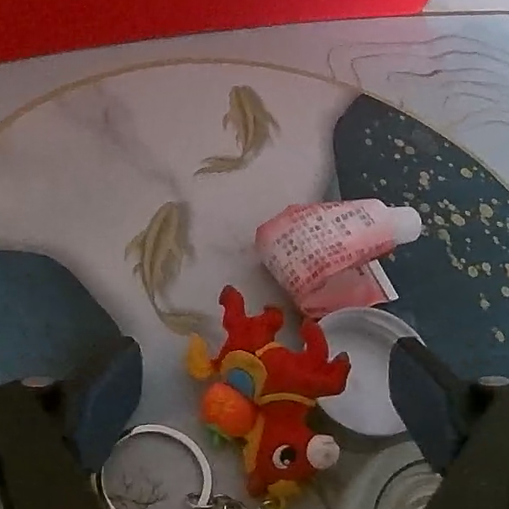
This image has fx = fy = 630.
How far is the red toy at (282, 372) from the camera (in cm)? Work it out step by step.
Physical span: about 3.5 cm
Opposite edges: (217, 430), (324, 336)
Span in pixels = sqrt((324 - 217)^2 + (430 - 336)^2) = 142 px
Distance = focal length * physical span / span in pixels = 630 * 3.5 / 142 = 15.5 cm
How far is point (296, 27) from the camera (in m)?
0.284
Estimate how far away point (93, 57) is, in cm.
23.7
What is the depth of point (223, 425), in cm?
14.8
